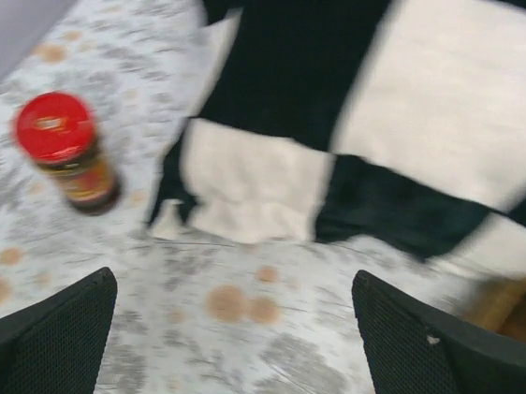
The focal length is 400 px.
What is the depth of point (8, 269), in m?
0.420
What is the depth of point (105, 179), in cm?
39.5
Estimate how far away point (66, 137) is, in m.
0.325
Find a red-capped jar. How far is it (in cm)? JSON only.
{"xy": [56, 125], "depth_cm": 32.8}
